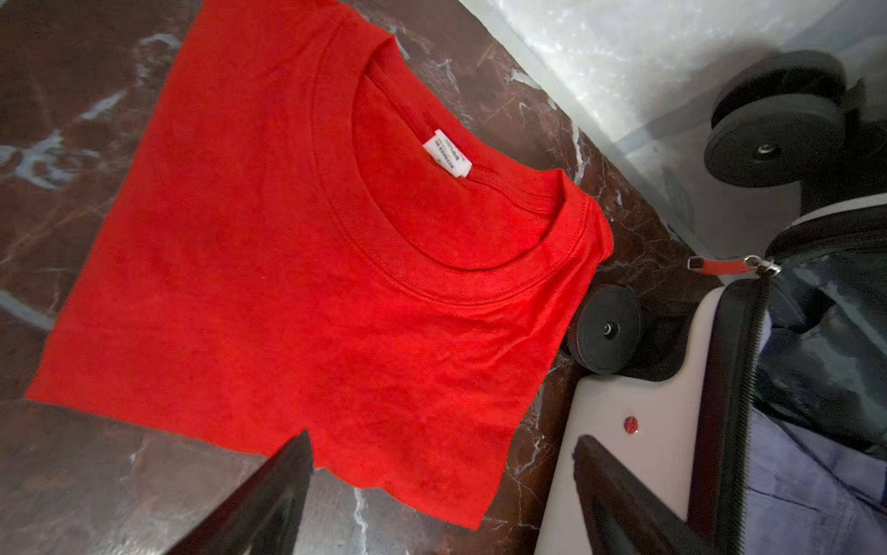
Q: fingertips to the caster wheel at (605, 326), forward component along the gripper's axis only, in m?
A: 0.114
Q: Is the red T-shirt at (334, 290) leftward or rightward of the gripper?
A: left
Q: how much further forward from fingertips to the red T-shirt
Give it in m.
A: 0.081
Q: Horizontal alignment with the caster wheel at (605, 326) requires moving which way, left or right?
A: right
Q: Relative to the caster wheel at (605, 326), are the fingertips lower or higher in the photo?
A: lower
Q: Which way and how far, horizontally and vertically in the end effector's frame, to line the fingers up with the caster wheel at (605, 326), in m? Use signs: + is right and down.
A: 0.114, 0.037
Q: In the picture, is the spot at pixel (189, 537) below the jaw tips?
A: yes
